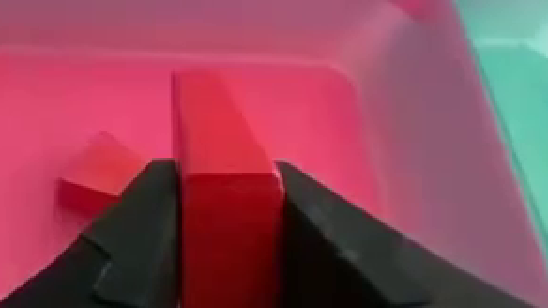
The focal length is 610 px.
Query: How far is the red block at pixel 229,245 from me, looking through this camera? (Unit: cm) Format: JSON
Result: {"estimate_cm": 8.8}
Query: In this photo, does pixel 539,233 lie less than 31cm from the point the shot was taken from? Format: JSON
Result: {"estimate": true}
Query: checking depth order, pixel 197,243 or pixel 14,40 nearer the camera? Format: JSON
Result: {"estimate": "pixel 197,243"}
